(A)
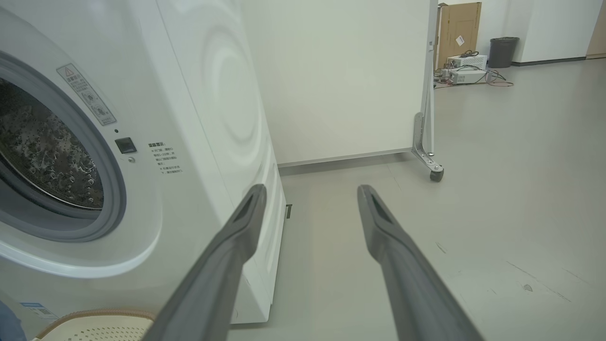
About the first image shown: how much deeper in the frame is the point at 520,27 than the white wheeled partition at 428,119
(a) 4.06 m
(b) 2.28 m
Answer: b
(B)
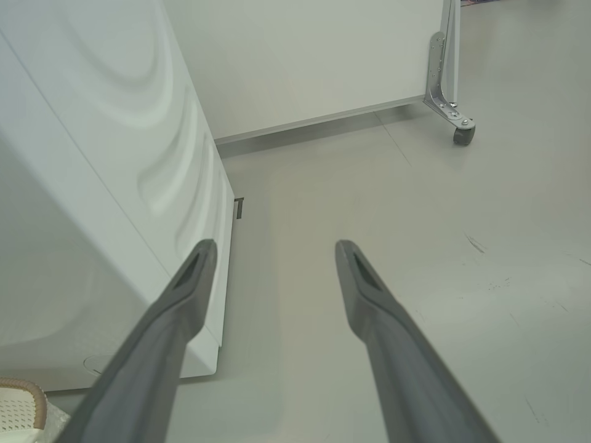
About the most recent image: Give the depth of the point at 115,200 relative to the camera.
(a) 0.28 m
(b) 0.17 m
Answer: a
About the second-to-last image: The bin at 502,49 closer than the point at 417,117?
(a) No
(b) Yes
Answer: a
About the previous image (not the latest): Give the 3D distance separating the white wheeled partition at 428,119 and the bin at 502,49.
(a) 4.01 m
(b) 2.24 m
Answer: a
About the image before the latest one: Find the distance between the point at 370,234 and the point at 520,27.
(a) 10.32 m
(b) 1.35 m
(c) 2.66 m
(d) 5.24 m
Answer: d
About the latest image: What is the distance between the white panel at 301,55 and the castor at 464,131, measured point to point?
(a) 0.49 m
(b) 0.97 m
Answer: a
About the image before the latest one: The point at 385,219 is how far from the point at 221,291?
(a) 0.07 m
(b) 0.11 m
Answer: a
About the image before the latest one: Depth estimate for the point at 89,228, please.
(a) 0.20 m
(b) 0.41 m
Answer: b
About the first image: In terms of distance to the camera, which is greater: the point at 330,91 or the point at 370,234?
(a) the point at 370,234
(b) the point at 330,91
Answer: b
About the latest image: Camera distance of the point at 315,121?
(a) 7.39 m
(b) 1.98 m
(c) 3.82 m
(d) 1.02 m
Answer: d
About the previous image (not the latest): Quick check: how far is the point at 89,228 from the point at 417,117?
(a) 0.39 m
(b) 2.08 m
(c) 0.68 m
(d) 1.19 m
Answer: d
